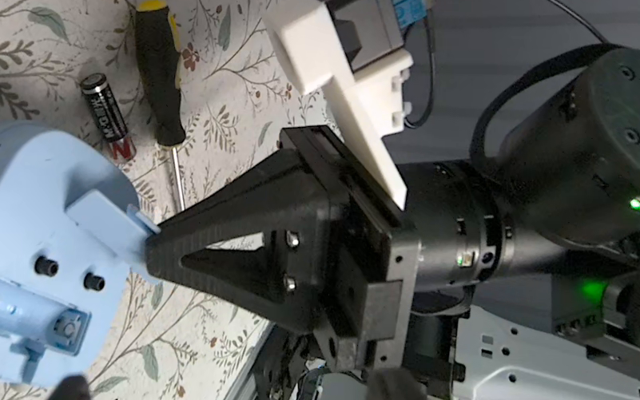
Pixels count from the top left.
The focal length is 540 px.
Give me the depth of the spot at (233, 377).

About 446 mm

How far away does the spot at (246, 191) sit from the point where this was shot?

About 224 mm

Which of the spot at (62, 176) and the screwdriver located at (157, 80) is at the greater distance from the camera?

The screwdriver located at (157, 80)

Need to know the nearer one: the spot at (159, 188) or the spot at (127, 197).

The spot at (127, 197)

